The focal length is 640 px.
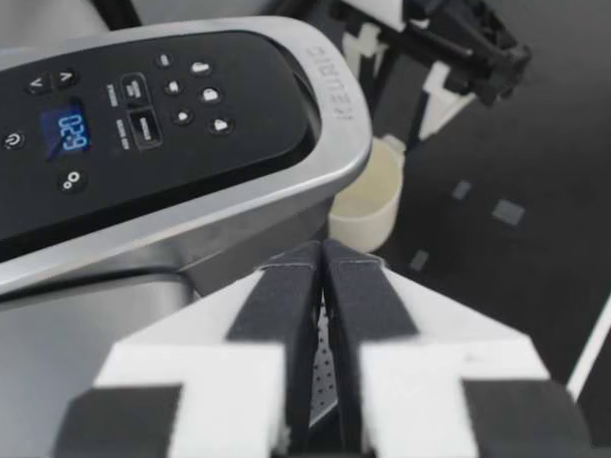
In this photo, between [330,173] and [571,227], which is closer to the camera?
[330,173]

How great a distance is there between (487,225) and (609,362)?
14.6 centimetres

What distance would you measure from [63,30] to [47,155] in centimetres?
9.7

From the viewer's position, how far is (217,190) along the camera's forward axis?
0.253 m

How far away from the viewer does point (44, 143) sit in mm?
256

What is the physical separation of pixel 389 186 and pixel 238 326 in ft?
1.467

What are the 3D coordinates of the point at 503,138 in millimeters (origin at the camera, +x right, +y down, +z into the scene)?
(183, -84, 586)

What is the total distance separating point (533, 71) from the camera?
614mm

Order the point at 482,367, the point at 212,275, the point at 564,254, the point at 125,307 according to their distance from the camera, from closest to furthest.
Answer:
1. the point at 482,367
2. the point at 125,307
3. the point at 212,275
4. the point at 564,254

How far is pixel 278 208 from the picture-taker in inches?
10.26

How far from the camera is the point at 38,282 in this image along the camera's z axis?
0.236m

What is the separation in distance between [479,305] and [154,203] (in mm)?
350

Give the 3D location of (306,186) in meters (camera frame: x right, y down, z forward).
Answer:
(0.000, -0.017, 0.257)

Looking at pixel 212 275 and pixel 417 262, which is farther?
pixel 417 262

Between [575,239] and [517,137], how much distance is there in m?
0.111

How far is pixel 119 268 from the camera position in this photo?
0.815ft

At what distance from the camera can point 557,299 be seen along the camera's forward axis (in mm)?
516

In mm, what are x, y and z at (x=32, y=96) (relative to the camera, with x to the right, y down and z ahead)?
(-112, -54, 267)

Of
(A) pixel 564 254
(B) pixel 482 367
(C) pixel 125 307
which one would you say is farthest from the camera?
(A) pixel 564 254

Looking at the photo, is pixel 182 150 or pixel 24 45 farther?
pixel 24 45

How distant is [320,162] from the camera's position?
26.3 cm

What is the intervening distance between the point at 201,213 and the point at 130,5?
1.004ft

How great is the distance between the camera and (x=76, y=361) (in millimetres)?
237
